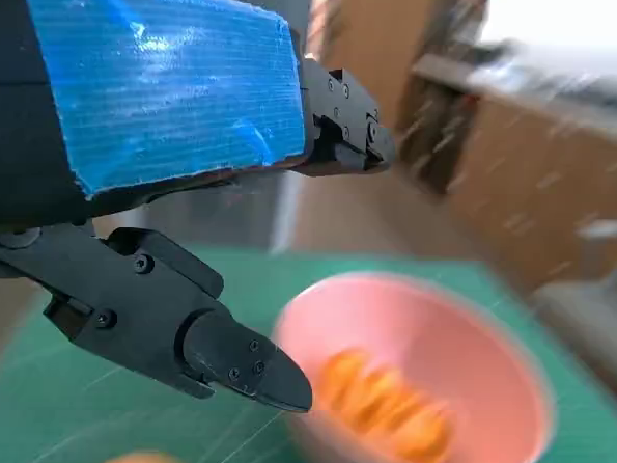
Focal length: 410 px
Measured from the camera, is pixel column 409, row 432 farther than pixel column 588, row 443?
No.

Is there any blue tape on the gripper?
Yes, there is blue tape on the gripper.

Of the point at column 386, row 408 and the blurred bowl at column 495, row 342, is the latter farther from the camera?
Yes.

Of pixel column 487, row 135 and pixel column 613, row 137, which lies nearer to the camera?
pixel column 613, row 137

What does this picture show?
A black robot gripper with blue tape on it is near a blurry pink bowl that has something orange inside.

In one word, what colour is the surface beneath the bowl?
Green

